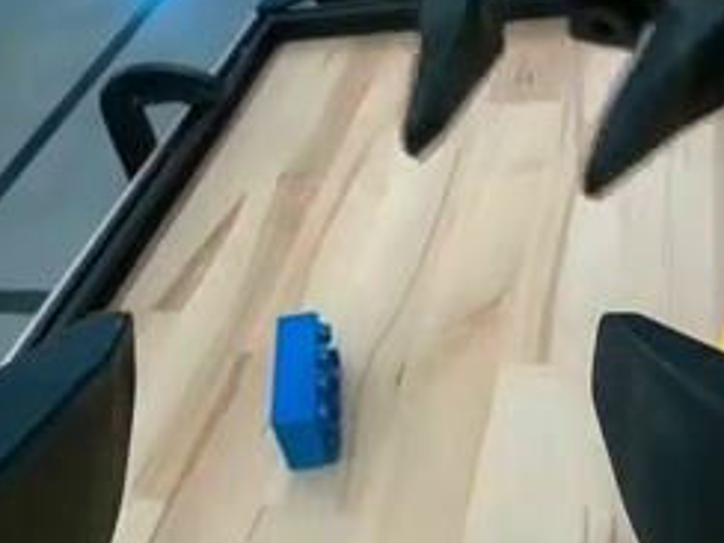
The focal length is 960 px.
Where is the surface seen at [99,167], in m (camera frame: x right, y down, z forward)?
(-0.721, -0.284, 2.565)

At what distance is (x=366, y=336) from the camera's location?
0.481 metres

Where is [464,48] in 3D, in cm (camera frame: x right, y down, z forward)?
(2.7, -6.1, 26.1)

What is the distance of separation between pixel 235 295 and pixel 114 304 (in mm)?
75

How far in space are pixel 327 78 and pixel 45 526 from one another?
2.093 feet

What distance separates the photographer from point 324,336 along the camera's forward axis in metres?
0.450

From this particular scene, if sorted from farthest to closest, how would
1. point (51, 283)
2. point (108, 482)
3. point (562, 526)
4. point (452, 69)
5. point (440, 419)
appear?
point (51, 283) > point (440, 419) > point (562, 526) > point (452, 69) > point (108, 482)

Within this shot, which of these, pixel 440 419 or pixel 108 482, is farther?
pixel 440 419

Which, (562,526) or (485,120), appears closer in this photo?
(562,526)

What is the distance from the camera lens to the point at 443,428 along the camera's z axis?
427 millimetres

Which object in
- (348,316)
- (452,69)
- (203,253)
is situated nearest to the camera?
(452,69)

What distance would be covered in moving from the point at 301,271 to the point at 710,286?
8.17 inches

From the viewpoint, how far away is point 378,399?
449 millimetres

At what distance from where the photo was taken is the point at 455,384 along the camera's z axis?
44.5 centimetres

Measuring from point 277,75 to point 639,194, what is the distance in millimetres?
306

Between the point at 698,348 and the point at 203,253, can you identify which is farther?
the point at 203,253

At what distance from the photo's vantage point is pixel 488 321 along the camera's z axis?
1.540ft

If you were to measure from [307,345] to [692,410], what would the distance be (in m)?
0.354

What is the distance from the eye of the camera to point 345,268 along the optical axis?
1.722ft

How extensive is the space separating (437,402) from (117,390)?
35.3 centimetres

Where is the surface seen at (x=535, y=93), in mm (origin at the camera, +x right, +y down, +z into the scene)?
(108, -113, 610)

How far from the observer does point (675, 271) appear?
18.41 inches

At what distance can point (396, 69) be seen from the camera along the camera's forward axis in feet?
2.221
